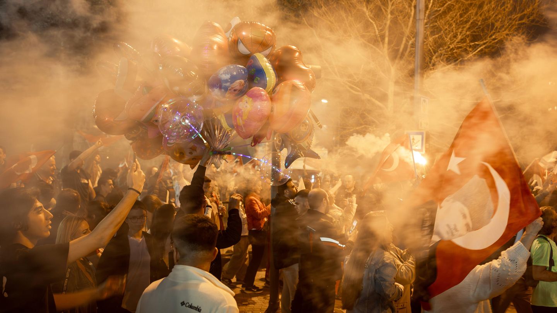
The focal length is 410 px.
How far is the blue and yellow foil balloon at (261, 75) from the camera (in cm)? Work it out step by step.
Opposite edges: (253, 54), (270, 93)
Actual size ≈ 31.9 cm
Apparent size = √((270 − 253)² + (93 − 54)²) = 43 px
Depth = focal length × actual size / apparent size = 410 × 31.9 / 43 = 304.2 cm
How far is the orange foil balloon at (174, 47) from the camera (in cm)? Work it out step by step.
Opposite edges: (152, 47), (190, 48)
Actual size ≈ 28.4 cm
Apparent size = √((190 − 152)² + (48 − 47)²) = 38 px
Depth = focal length × actual size / apparent size = 410 × 28.4 / 38 = 306.4 cm
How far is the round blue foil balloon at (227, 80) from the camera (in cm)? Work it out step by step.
Opposite edges: (207, 82), (248, 82)
Actual size ≈ 29.2 cm
Apparent size = 248 − 207 = 41 px
Depth = focal length × actual size / apparent size = 410 × 29.2 / 41 = 292.0 cm
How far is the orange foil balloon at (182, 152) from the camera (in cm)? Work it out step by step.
Opposite edges: (162, 146), (206, 146)
Actual size ≈ 36.8 cm
Apparent size = 206 − 162 = 44 px
Depth = focal length × actual size / apparent size = 410 × 36.8 / 44 = 342.9 cm
